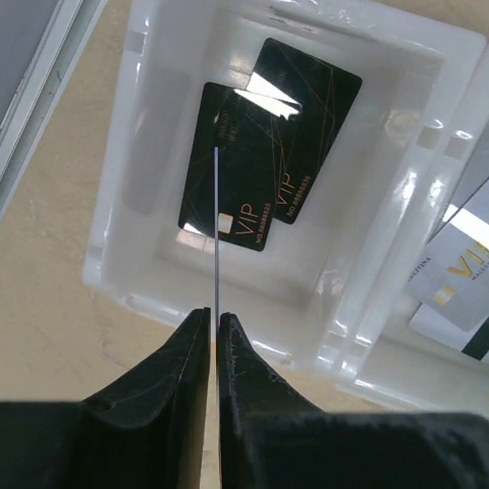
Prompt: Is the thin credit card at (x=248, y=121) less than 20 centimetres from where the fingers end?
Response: yep

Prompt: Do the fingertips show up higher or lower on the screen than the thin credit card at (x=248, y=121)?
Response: lower

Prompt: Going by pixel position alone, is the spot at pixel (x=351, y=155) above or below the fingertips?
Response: above

